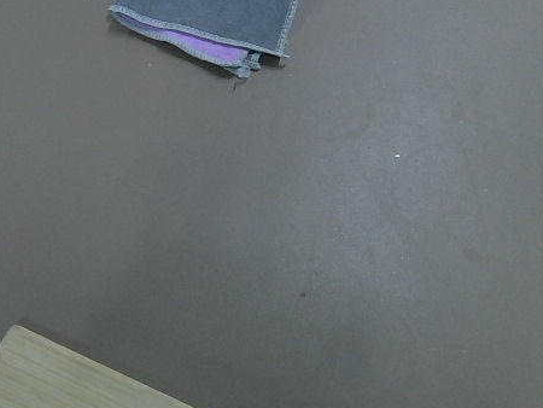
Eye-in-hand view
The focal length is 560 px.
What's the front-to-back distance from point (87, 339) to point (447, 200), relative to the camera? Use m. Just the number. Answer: 0.068
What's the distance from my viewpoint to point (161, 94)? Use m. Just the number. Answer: 0.396
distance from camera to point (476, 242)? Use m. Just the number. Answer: 0.372
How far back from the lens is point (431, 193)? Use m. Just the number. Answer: 0.385
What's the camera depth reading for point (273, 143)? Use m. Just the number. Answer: 0.388
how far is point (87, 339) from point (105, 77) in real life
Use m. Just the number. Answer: 0.189
